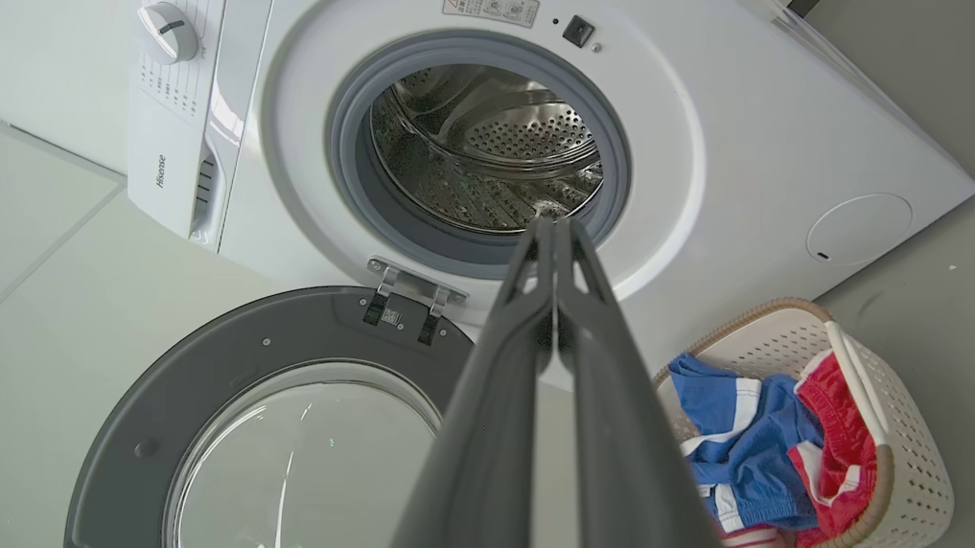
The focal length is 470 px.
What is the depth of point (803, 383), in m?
0.49
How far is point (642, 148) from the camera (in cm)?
50.2
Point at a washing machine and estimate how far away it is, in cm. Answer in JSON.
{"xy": [459, 56], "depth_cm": 44.7}
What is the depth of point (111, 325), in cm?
95.9
